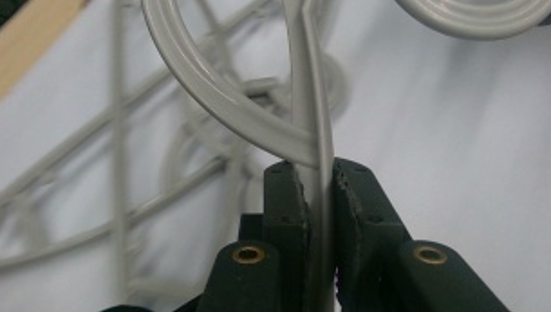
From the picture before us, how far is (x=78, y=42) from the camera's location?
39.9cm

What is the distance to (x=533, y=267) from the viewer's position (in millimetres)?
260

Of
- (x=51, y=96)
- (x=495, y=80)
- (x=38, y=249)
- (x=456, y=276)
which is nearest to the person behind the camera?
(x=456, y=276)

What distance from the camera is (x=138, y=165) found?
0.326 m

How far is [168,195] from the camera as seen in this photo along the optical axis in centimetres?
30.4

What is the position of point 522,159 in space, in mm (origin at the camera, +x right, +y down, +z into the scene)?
(190, 3, 298)

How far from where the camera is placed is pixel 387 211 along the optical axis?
0.080 meters

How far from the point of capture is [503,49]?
1.140ft

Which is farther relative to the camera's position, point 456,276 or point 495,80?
point 495,80

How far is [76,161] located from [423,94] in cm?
29.9

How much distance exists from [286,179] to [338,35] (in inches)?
12.09

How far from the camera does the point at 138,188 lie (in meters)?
0.316

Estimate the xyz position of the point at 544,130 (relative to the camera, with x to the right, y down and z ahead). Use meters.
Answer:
(0.213, -0.020, 0.307)

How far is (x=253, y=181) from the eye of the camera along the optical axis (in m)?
0.302

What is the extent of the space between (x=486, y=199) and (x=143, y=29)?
34.9 cm

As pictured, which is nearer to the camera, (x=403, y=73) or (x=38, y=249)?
(x=38, y=249)

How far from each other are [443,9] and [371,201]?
5.7cm
